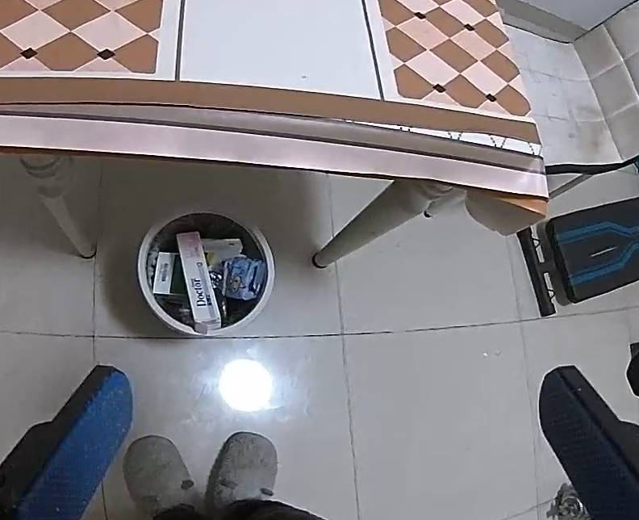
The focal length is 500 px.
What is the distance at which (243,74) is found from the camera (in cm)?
49.5

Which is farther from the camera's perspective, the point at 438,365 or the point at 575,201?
the point at 575,201

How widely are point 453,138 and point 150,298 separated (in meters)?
0.60

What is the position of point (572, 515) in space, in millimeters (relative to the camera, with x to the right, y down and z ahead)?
(786, 826, 1274)

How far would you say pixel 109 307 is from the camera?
3.503ft

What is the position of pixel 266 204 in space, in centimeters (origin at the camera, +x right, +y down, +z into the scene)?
(-13.7, -14.3, 128.0)

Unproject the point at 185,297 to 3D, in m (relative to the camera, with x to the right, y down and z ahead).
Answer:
(-0.257, 0.074, 0.931)

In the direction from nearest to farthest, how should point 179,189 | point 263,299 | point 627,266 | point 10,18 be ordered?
point 10,18 < point 263,299 < point 179,189 < point 627,266

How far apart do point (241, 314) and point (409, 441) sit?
613mm

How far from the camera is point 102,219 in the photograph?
1116 mm

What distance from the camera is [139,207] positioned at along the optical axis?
1157mm

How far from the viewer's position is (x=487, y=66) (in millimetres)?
632

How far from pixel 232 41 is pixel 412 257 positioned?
0.98 meters

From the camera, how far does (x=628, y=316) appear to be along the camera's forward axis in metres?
1.67

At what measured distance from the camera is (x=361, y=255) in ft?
4.38

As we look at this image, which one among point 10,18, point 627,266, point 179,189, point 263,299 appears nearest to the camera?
point 10,18

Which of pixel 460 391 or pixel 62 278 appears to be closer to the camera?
pixel 62 278

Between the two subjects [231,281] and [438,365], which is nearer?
[231,281]

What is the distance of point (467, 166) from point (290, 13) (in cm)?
28.6

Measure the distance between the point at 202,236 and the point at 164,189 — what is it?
0.902 ft

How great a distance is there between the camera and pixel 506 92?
629 mm

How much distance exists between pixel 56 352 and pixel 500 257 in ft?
4.24

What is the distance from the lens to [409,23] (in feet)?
1.97
